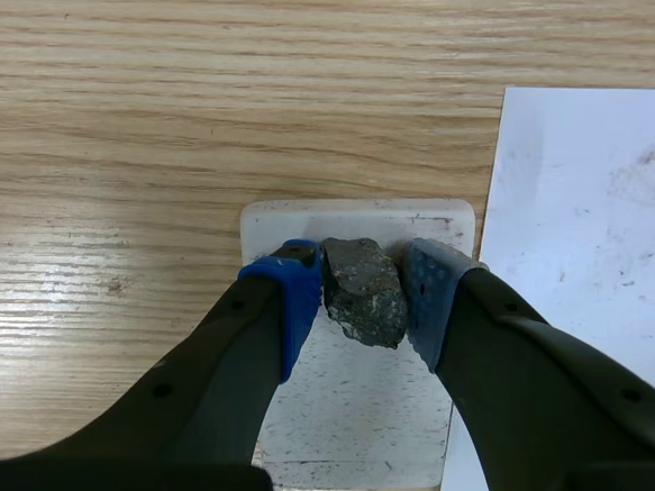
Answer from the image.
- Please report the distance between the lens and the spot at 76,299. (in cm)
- 13.6 centimetres
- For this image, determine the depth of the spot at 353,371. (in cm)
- 12.9 centimetres
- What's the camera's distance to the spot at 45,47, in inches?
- 4.3 inches
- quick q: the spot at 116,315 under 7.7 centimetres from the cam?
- No
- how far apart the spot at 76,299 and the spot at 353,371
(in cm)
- 8.8 centimetres
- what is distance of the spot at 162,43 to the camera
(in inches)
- 4.3 inches
